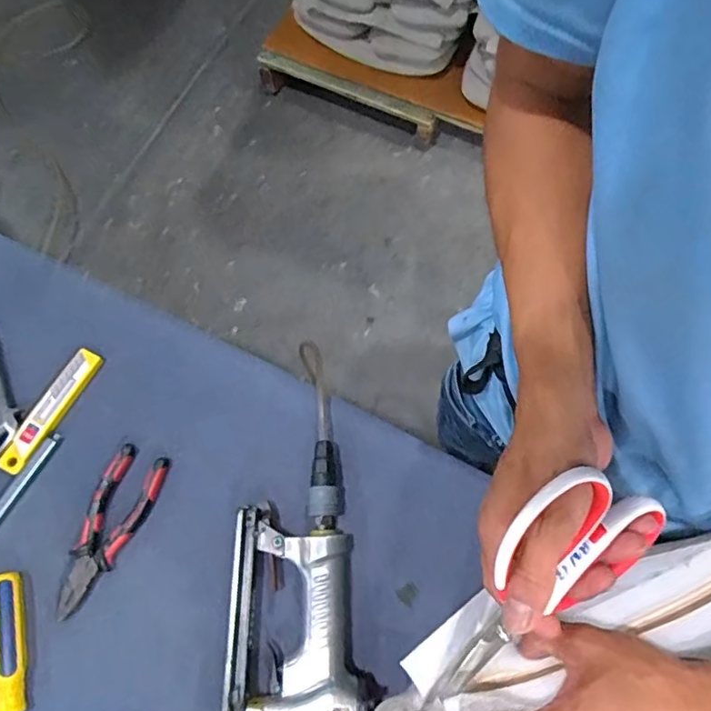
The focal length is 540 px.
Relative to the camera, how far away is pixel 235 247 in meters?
1.44

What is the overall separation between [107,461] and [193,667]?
208 mm

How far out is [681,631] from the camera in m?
0.33

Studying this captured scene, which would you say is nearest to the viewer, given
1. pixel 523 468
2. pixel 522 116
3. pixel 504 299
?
pixel 523 468

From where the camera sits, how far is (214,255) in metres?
1.44

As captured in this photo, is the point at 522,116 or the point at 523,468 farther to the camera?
the point at 522,116

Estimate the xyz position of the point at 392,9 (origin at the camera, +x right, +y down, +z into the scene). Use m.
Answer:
(0.091, -0.845, 1.298)

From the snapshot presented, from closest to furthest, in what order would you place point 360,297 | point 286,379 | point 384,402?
1. point 286,379
2. point 384,402
3. point 360,297

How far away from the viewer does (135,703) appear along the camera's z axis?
0.48 m

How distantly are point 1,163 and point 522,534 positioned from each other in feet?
5.34

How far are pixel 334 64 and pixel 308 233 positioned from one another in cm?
45.7

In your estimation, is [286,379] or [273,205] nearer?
[286,379]

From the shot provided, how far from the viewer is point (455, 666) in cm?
34.0

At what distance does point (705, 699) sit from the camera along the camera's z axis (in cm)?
27.9

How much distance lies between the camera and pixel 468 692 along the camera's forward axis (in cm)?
34.1

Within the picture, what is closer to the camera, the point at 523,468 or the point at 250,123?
the point at 523,468

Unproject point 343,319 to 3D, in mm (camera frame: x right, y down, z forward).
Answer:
(-29, -93, 1385)

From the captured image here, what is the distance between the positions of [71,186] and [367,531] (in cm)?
135.8

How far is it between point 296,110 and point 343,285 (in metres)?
0.58

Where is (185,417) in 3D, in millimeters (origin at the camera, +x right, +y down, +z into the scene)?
(-174, 64, 571)

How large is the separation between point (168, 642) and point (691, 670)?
0.41 metres

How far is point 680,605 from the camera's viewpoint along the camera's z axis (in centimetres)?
35.5

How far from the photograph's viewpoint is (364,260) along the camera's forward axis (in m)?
1.43
